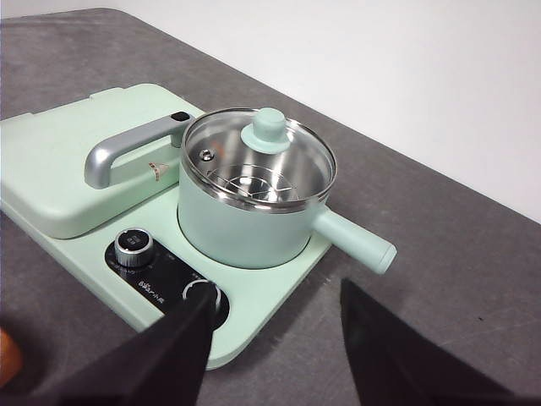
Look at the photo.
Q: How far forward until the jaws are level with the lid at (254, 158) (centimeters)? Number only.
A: 28.9
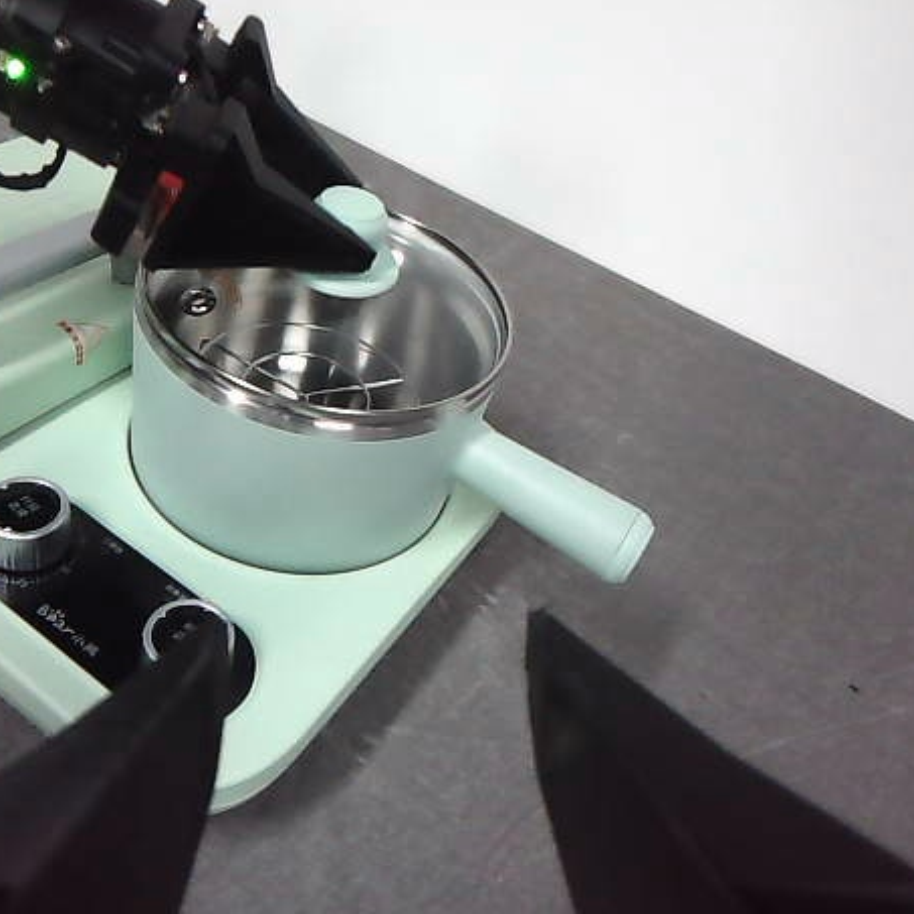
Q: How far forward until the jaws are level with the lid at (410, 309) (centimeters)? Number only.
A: 31.3
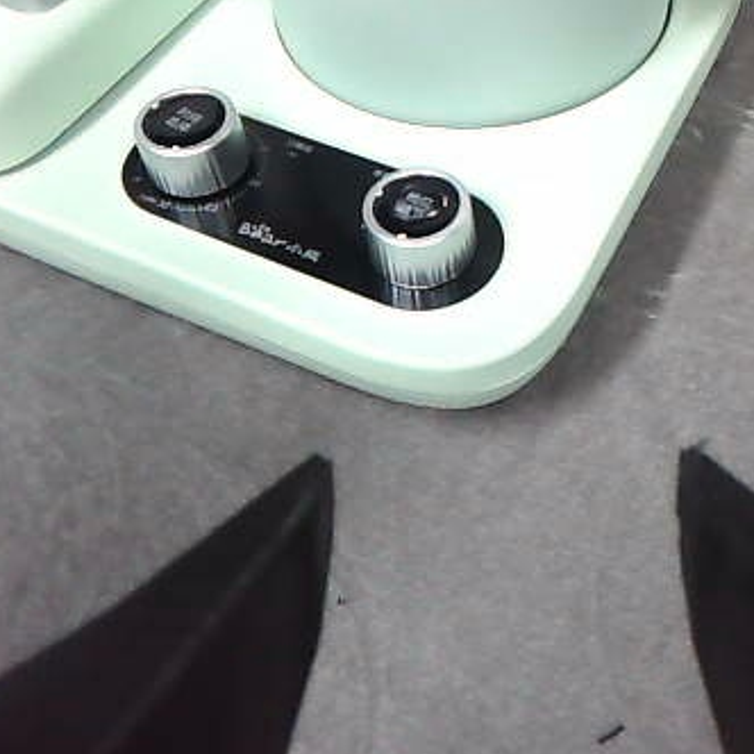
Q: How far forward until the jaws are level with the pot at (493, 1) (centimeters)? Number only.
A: 21.6
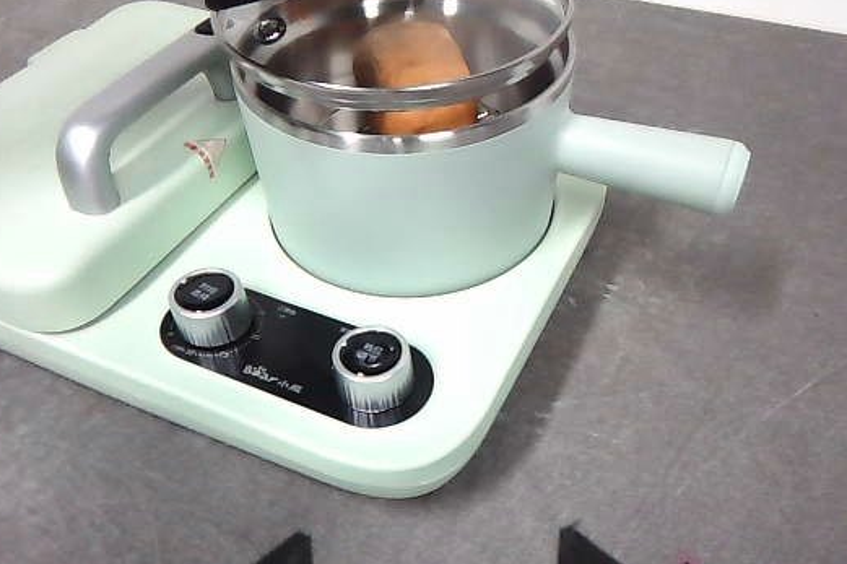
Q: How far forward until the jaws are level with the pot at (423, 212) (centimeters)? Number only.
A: 21.7
